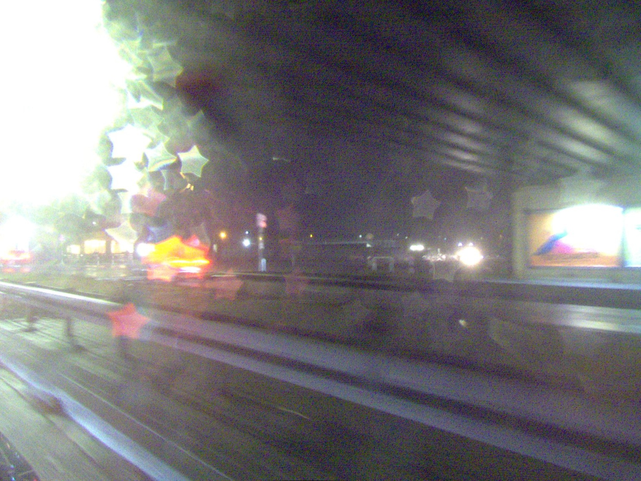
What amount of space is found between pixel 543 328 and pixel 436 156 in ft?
34.7

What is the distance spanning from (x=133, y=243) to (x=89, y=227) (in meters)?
7.93

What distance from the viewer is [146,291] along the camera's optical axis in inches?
550

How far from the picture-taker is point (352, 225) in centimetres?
3040

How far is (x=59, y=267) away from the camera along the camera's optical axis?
40.3 metres

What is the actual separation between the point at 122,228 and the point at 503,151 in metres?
47.5

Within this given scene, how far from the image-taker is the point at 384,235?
2991cm

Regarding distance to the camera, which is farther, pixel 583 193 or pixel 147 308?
pixel 583 193

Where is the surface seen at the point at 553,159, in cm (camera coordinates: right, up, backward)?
(898, 305, -1570)

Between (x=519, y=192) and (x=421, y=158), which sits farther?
(x=519, y=192)

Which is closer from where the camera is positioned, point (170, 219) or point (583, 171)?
point (583, 171)

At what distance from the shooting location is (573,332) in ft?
62.4

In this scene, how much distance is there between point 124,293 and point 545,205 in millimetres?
19364

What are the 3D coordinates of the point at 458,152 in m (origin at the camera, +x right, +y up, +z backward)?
(4.93, 3.07, -14.51)

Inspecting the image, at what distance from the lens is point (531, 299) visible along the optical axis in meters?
7.15

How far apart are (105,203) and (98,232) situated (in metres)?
3.72

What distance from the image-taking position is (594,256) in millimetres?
18710

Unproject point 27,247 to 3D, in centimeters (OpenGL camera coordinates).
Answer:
(-4539, -100, -6077)

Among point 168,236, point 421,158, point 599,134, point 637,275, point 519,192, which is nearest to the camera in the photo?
point 599,134

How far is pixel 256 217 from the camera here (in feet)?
75.4

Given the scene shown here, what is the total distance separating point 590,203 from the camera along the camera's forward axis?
62.0 feet

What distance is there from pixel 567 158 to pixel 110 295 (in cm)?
1757

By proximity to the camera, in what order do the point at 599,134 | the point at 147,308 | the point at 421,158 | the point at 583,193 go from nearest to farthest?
the point at 147,308
the point at 599,134
the point at 421,158
the point at 583,193
